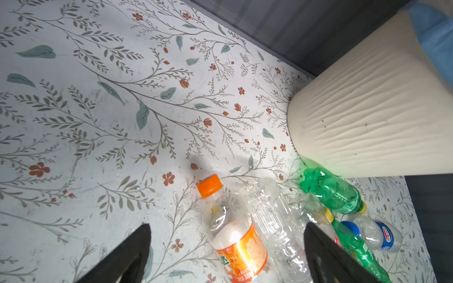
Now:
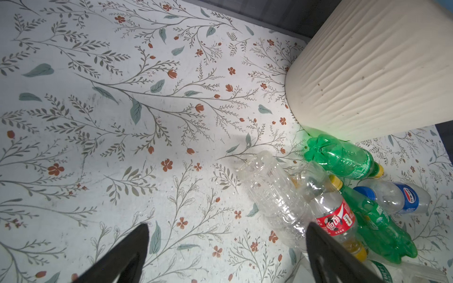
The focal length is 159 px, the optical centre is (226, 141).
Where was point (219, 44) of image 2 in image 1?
[232, 62]
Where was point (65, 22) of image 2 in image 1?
[77, 6]
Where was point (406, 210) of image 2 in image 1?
[383, 248]
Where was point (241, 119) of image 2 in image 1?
[246, 140]
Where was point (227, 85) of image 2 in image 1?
[236, 104]
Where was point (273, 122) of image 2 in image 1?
[274, 148]
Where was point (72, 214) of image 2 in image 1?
[51, 227]
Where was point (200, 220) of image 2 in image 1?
[197, 243]
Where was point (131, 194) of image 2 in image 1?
[125, 207]
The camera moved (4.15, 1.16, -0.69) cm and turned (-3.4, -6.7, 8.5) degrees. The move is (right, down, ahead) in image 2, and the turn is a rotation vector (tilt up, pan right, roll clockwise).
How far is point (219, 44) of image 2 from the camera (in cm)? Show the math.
Match in image 1: (232, 62)
Lens distortion: small, but non-square pixels can throw off triangulation
Estimated depth ≈ 33.3 cm
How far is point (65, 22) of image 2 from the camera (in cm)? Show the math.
Match in image 1: (77, 6)
Lens distortion: small, but non-square pixels can throw off triangulation
Estimated depth ≈ 24.7 cm
